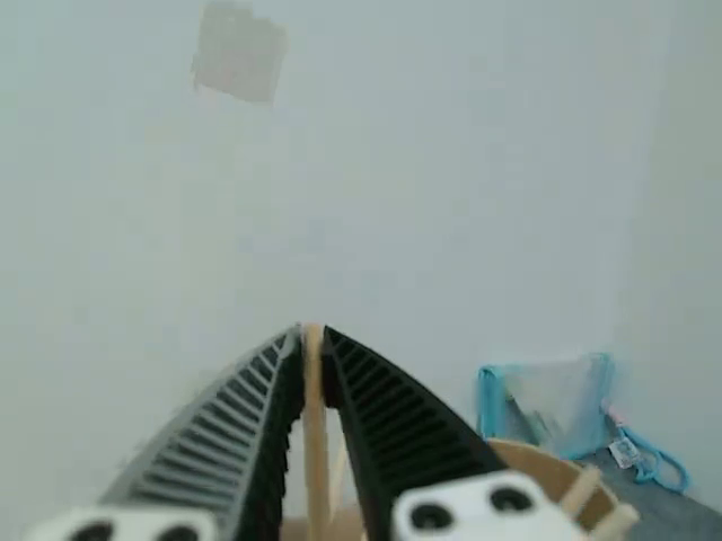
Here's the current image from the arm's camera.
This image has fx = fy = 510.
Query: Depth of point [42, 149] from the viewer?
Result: Approximately 0.293 m.
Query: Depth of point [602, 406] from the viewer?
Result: Approximately 0.653 m.
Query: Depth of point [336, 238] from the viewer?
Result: Approximately 0.407 m.
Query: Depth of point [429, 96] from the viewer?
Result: Approximately 0.428 m.
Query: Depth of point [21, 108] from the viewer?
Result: Approximately 0.284 m.
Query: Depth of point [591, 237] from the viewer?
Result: Approximately 0.591 m.
